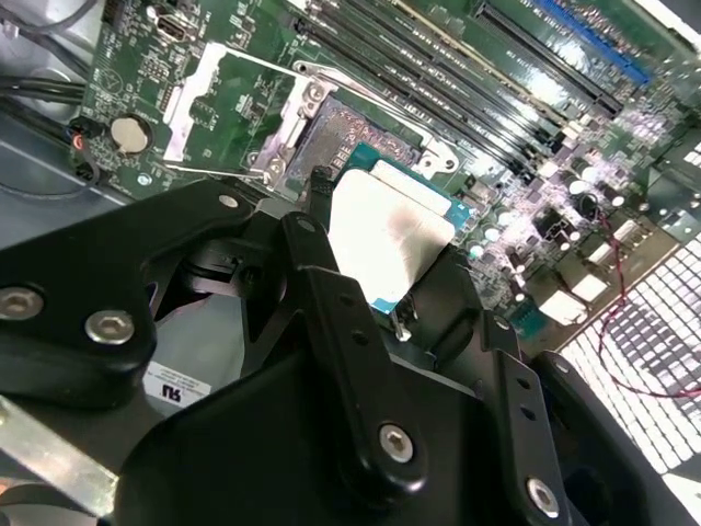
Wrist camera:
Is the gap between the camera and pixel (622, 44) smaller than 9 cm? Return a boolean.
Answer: False
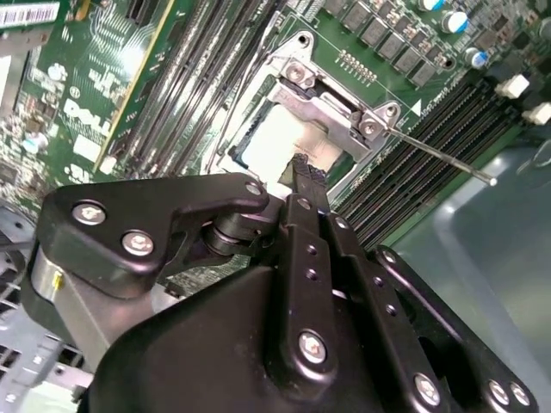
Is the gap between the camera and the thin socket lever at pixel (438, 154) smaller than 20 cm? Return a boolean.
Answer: True
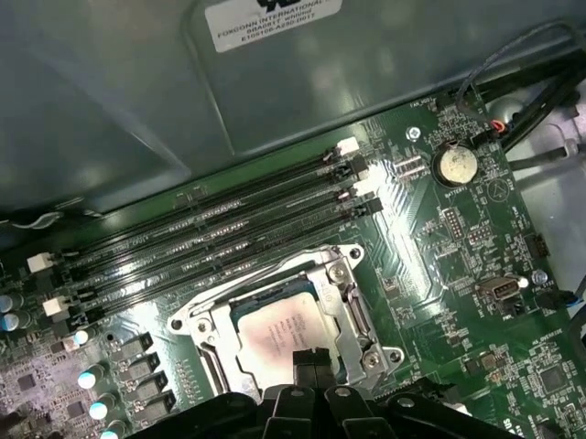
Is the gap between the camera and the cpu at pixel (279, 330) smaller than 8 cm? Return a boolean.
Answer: False
